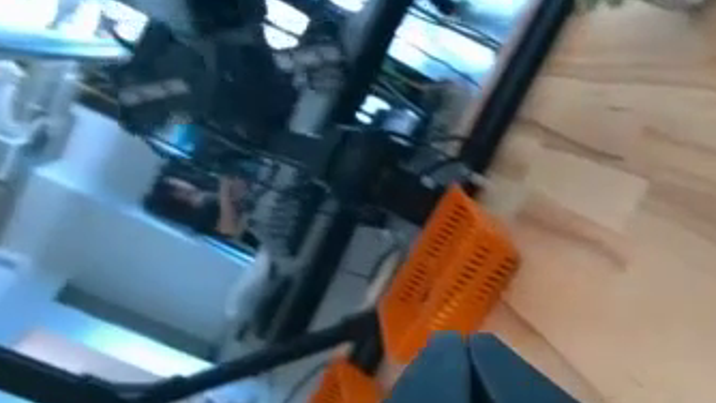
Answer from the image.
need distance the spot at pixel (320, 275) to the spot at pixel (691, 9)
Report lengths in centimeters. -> 77.2 centimetres
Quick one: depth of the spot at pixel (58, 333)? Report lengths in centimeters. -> 512.6 centimetres
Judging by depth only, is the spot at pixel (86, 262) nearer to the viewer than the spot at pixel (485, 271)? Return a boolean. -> false
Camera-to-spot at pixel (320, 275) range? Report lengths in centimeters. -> 117.3 centimetres
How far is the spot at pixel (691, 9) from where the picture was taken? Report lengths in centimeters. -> 52.5 centimetres
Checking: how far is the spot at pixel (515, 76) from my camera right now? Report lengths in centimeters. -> 77.7 centimetres
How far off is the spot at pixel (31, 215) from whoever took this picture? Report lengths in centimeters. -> 519.9 centimetres
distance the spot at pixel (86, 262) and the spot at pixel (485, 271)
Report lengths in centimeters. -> 515.8 centimetres
